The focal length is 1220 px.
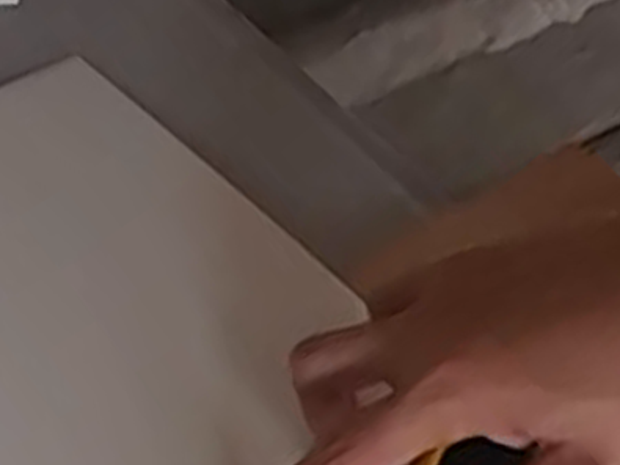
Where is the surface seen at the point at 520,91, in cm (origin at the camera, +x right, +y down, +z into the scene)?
(29.0, -19.7, 180.8)

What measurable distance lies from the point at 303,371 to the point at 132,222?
18.8cm

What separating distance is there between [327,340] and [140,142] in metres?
0.196

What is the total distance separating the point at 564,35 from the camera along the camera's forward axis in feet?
6.106

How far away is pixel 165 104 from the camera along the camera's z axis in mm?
577

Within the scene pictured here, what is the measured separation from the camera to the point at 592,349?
1.201ft

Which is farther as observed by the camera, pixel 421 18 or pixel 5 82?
pixel 421 18

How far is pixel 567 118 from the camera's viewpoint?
5.974ft

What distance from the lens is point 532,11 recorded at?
1869 mm

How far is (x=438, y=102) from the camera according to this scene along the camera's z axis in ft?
5.776

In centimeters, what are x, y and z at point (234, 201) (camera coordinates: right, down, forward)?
(-3.5, -1.4, 56.4)

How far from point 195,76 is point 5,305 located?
0.143 m

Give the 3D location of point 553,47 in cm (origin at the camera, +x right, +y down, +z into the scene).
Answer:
(34.2, -26.4, 185.4)

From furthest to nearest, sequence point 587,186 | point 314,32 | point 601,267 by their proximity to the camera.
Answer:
1. point 314,32
2. point 587,186
3. point 601,267

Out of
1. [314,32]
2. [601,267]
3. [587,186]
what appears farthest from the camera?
[314,32]

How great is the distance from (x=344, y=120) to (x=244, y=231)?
0.070 metres

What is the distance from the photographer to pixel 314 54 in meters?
1.741

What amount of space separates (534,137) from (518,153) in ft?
0.129

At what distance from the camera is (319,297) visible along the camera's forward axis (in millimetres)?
586

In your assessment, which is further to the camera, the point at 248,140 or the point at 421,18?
the point at 421,18

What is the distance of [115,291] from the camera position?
0.571 metres

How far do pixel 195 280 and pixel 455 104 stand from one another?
1.235 meters
